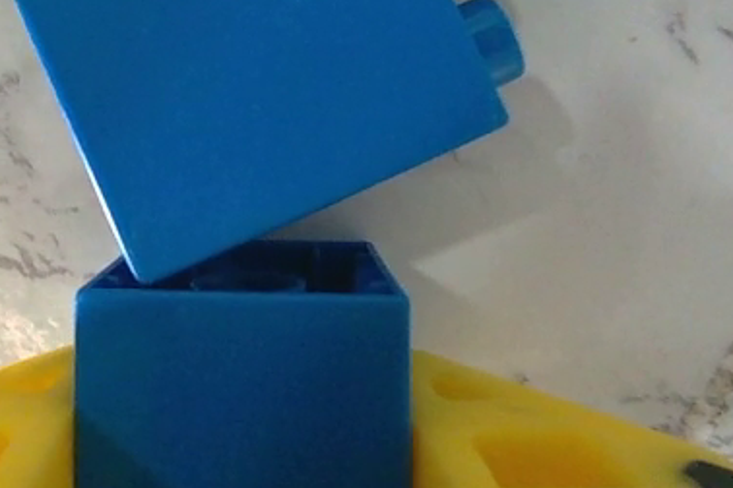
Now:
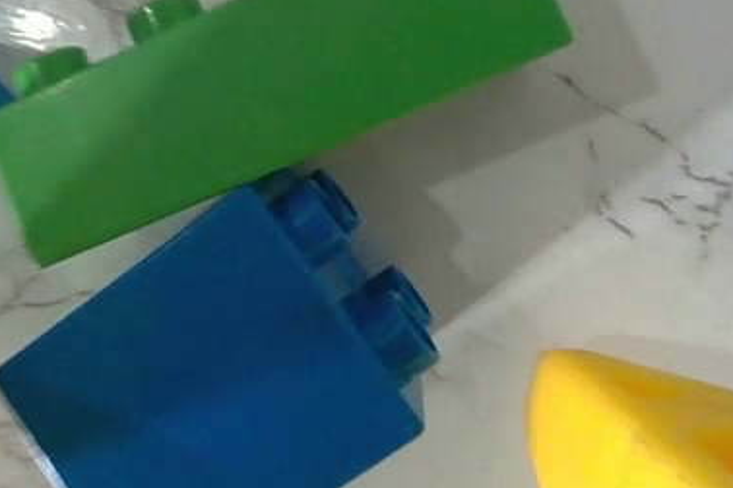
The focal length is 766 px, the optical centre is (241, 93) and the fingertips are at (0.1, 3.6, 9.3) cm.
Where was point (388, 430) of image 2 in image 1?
[471, 118]
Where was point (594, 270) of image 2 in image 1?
[647, 87]
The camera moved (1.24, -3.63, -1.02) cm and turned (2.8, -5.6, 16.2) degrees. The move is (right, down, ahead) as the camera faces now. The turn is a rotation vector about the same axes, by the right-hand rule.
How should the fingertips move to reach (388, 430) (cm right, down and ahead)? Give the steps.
Same point in image 1: (471, 118)
Lens distortion: small
Without the rotation = (471, 118) rotated by (-2.8, 5.6, -16.2) degrees = (558, 78)
Shift in y = 78 - 430 = -352 px
Pixels from centre = 78 - 93 = -15 px
Depth = (focal length · move down - pixels from centre · move ahead) / shift = (766 · (-3.63) - (-15) · (-1.02)) / (-352) = (-2780.58 - 15.3) / (-352) = -2795.88 / (-352) = 7.9 cm
Right of the camera = (x - centre x) · depth / focal length = (388 - 241) · 7.9 / 766 = 1.5 cm
Down from the camera = (y - centre y) · depth / focal length = (430 - 93) · 7.9 / 766 = 3.5 cm
Offset = (right, down, depth) - fingertips = (1.5, 3.5, 7.9) - (0.1, 3.6, 9.3) = (1.4, -0.1, -1.4) cm
Would the fingertips close on that exact spot? yes
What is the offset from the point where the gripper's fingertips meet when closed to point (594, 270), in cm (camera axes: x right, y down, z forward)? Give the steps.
Same point in image 1: (647, 87)
Lens distortion: small
Without the rotation = (647, 87) rotated by (-2.8, 5.6, -16.2) degrees = (732, -6)
Shift in y = -6 - 270 = -276 px
Pixels from centre = -6 - 93 = -99 px
Depth = (focal length · move down - pixels from centre · move ahead) / shift = (766 · (-3.63) - (-99) · (-1.02)) / (-276) = (-2780.58 - 100.98) / (-276) = -2881.56 / (-276) = 10.4 cm
Right of the camera = (x - centre x) · depth / focal length = (594 - 241) · 10.4 / 766 = 4.8 cm
Down from the camera = (y - centre y) · depth / focal length = (270 - 93) · 10.4 / 766 = 2.4 cm
Offset = (right, down, depth) - fingertips = (4.8, 2.4, 10.4) - (0.1, 3.6, 9.3) = (4.7, -1.2, 1.1) cm
Would the fingertips close on that exact spot? no
